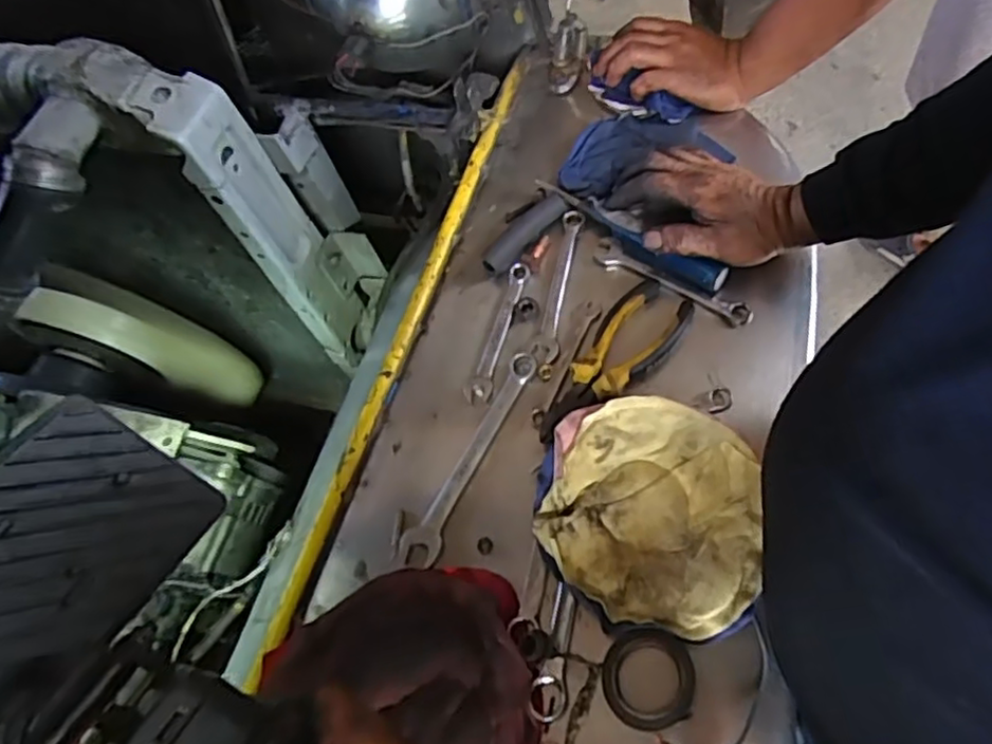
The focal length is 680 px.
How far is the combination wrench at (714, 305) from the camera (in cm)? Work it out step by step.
Edges: (598, 247), (749, 323)
Real span across the line of sight ≈ 14.0 cm
Span in the image = √((749 − 598)² + (323 − 247)²) = 169 px
Depth = focal length × real span ÷ span in the image = 680 × 14.0 ÷ 169 = 56.3 cm
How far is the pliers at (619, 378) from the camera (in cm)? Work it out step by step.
Edges: (656, 285), (542, 443)
Real span across the line of sight ≈ 14.8 cm
Span in the image = √((656 − 542)² + (443 − 285)²) = 195 px
Depth = focal length × real span ÷ span in the image = 680 × 14.8 ÷ 195 = 51.6 cm
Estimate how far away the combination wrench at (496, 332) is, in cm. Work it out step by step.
Edges: (526, 264), (476, 404)
Real span across the line of sight ≈ 12.0 cm
Span in the image = √((526 − 476)² + (404 − 264)²) = 149 px
Depth = focal length × real span ÷ span in the image = 680 × 12.0 ÷ 149 = 54.8 cm
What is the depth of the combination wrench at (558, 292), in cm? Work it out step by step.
Edges: (574, 211), (541, 373)
Real span across the line of sight ≈ 13.9 cm
Span in the image = √((574 − 541)² + (373 − 211)²) = 165 px
Depth = focal length × real span ÷ span in the image = 680 × 13.9 ÷ 165 = 57.3 cm
